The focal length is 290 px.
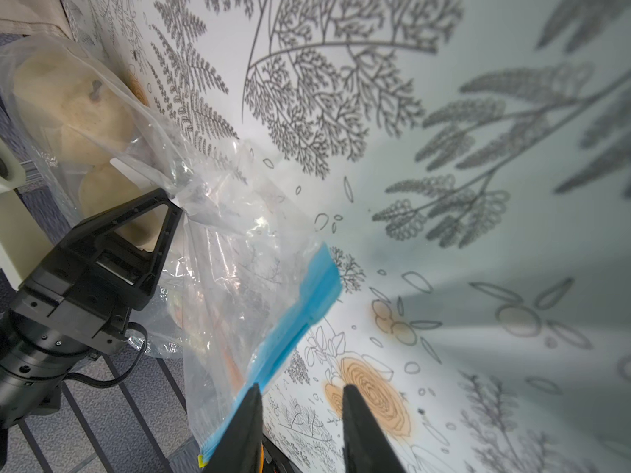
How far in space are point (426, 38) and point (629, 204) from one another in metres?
0.042

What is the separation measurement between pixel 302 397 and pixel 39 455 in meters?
0.727

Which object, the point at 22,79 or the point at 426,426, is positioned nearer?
the point at 426,426

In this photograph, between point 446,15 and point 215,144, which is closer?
point 446,15

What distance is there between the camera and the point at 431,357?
93 mm

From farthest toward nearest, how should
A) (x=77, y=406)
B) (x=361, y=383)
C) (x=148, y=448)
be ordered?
(x=148, y=448) > (x=77, y=406) > (x=361, y=383)

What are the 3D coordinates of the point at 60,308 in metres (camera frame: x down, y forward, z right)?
(0.040, 0.161, -0.154)

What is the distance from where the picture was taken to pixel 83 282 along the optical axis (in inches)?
7.01

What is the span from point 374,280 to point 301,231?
0.121 feet

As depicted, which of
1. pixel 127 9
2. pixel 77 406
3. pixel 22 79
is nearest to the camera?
pixel 127 9

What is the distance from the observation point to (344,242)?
0.330ft

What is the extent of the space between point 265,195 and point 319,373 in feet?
0.346

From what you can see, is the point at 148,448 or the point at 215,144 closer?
the point at 215,144

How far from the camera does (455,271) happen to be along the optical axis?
7.3cm

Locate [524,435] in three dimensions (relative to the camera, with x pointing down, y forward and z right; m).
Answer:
(0.050, 0.079, 0.055)

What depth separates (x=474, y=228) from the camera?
2.57 inches

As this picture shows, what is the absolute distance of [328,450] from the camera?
0.222 m

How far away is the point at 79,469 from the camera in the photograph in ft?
1.892

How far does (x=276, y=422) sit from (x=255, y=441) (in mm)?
302

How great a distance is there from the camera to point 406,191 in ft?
0.243

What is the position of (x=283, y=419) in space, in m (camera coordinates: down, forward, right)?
(0.183, 0.301, -0.035)

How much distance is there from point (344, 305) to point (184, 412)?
0.787 metres

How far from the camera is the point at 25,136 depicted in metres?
0.195
